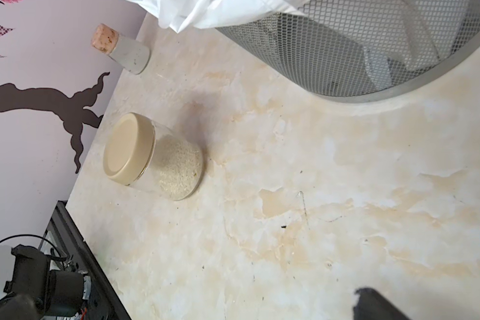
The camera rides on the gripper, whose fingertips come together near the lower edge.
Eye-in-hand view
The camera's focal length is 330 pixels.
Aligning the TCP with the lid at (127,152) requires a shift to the left.
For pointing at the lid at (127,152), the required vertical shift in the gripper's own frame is down.
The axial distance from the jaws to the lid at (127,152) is 26.7 centimeters.
